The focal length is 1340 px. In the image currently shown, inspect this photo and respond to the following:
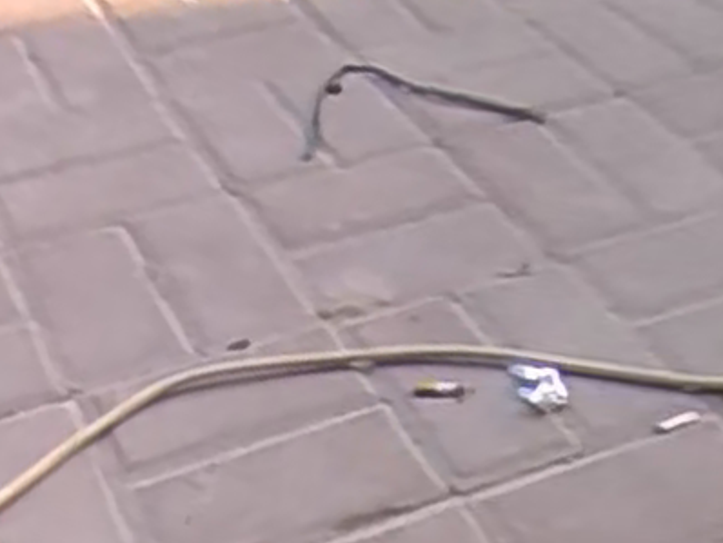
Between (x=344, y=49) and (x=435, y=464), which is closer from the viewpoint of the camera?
(x=435, y=464)

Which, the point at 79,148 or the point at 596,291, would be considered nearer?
the point at 596,291

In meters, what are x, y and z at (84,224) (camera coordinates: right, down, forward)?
(-0.244, -0.042, 1.171)

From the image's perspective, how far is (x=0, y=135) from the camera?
1320 millimetres

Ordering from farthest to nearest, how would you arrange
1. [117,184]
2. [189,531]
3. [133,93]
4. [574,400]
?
[133,93], [117,184], [574,400], [189,531]

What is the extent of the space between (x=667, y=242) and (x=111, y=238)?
485mm

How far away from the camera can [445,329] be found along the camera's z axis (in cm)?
104.9

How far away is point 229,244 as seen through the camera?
1.171m

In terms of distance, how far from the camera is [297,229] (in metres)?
1.189

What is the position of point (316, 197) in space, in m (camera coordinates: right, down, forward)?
(-0.042, -0.070, 1.250)

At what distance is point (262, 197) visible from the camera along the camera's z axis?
1.256 metres

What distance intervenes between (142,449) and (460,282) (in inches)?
11.99

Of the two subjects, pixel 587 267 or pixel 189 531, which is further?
pixel 587 267

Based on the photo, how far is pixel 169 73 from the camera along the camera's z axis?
1423 millimetres

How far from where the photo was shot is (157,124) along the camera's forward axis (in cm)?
135.2

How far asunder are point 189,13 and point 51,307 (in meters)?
0.556

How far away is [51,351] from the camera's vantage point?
3.426 ft

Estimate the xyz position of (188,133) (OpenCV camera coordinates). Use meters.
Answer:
(-0.173, -0.137, 1.328)

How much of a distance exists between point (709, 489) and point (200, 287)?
444mm

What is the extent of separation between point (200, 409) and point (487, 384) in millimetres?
217

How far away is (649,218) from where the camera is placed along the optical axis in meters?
1.195

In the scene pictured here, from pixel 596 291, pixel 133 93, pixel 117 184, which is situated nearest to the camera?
pixel 596 291

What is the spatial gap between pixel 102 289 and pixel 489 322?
0.319 m
